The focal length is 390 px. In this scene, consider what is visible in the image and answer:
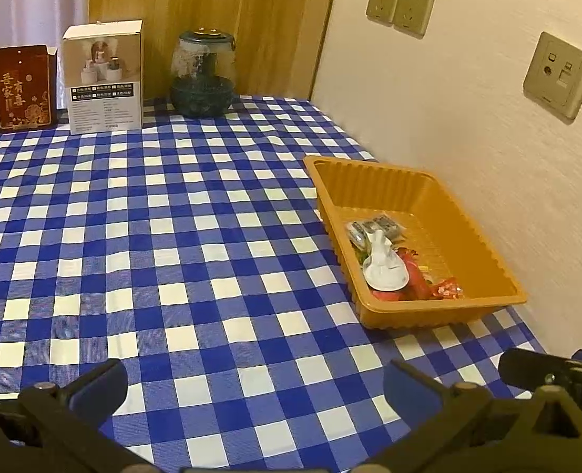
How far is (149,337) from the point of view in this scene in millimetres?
332

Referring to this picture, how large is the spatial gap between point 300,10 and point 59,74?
525 millimetres

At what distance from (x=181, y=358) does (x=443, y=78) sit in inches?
21.13

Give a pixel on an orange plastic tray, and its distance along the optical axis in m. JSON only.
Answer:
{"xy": [472, 218], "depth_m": 0.490}

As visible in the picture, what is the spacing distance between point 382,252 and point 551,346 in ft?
0.872

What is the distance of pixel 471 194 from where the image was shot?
530 mm

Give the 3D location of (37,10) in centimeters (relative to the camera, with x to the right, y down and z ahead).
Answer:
(-94.8, -91.3, 109.6)

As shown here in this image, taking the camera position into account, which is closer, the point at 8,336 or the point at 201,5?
the point at 8,336

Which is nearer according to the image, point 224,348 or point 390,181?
point 224,348

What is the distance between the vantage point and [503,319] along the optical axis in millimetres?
443

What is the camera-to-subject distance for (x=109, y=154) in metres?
0.569

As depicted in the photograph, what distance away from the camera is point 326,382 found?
1.088ft

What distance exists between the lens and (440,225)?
53.3cm

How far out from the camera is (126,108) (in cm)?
61.6

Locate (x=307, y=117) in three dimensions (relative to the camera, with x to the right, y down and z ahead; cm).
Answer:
(3.9, -25.6, 82.1)

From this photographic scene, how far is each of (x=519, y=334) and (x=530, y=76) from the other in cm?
32.4

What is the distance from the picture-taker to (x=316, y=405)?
0.311 m

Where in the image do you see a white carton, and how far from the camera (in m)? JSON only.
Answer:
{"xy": [104, 76], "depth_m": 0.565}

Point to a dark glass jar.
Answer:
(202,74)

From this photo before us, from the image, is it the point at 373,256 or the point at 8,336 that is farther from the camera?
the point at 373,256

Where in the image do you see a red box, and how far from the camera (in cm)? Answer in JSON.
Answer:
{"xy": [22, 87], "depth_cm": 53.7}
